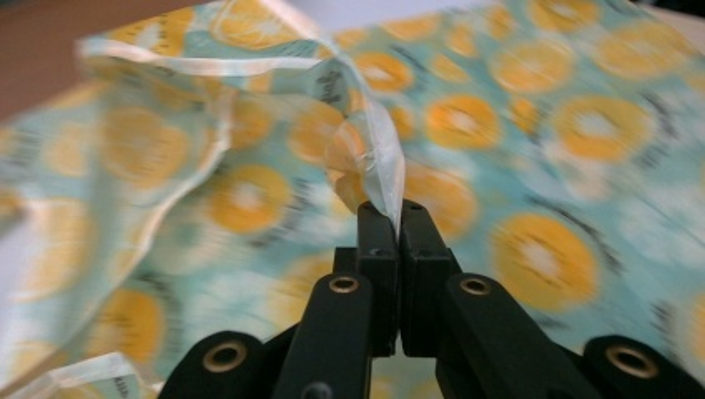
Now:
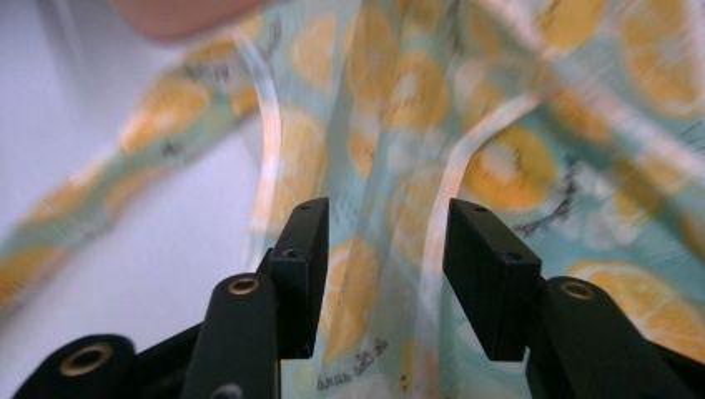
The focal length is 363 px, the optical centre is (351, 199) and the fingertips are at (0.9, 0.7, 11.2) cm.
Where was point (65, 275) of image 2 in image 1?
out of view
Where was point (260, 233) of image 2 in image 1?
[20, 301]
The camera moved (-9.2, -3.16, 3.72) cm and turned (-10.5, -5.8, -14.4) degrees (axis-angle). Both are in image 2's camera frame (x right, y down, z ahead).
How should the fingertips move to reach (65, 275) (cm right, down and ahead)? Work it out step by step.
Same point in image 1: out of view, so can't triangulate
Depth by eye ≈ 15.4 cm
Right of the camera ≈ -12.3 cm
Down from the camera ≈ 3.3 cm
From the fingertips = (right, down, depth) - fingertips = (-12.3, 3.3, 15.4) - (0.9, 0.7, 11.2) = (-13.2, 2.6, 4.2) cm
Between the fingers? no
